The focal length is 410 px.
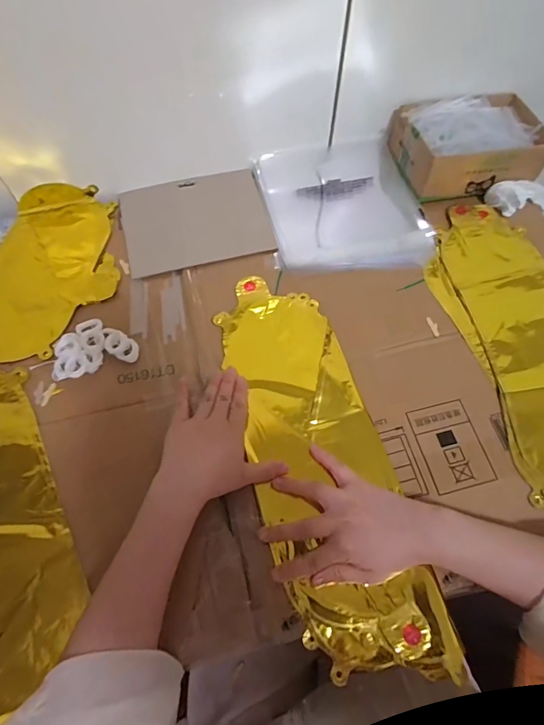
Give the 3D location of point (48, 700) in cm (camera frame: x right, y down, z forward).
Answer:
(-15.7, 23.7, 28.7)

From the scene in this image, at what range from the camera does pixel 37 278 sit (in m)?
0.531

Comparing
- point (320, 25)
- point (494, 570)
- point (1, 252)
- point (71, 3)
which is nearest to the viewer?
point (494, 570)

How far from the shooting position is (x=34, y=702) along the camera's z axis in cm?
28.7

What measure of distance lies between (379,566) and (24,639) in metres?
0.317

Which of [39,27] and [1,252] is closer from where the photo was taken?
[39,27]

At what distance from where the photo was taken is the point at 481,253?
552mm

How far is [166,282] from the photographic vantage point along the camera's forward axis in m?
0.526

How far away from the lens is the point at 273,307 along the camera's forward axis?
509 mm

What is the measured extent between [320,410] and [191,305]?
8.17 inches

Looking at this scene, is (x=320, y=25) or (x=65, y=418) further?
(x=320, y=25)

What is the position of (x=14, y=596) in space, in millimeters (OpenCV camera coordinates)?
(-235, 213, 374)

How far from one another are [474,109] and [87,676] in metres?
0.736

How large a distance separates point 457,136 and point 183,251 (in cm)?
43.0

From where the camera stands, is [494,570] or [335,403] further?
[335,403]

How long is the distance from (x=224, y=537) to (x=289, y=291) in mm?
297

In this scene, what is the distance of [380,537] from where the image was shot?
0.367 meters

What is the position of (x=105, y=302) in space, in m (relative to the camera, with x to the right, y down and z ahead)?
(-0.208, -0.075, 0.513)

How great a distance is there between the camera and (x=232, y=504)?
413 millimetres

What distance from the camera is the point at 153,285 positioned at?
523 millimetres

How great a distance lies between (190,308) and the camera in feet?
1.672

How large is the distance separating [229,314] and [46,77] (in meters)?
0.348

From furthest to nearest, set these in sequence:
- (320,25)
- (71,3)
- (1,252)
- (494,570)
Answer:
(1,252)
(320,25)
(71,3)
(494,570)
